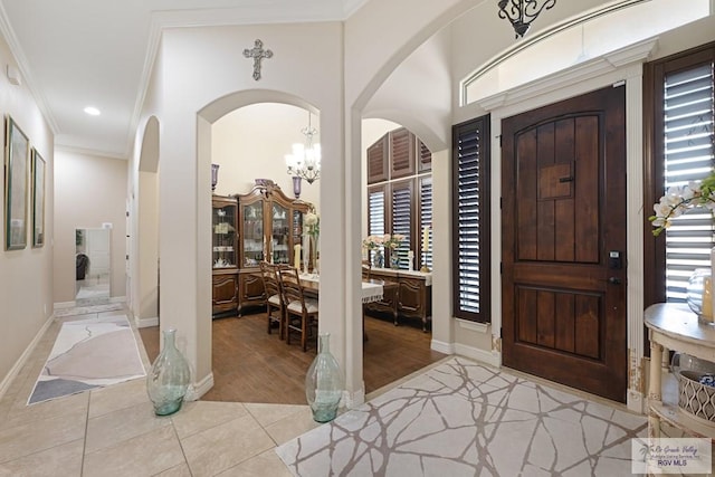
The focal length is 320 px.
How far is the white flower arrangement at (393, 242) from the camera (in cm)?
482.0
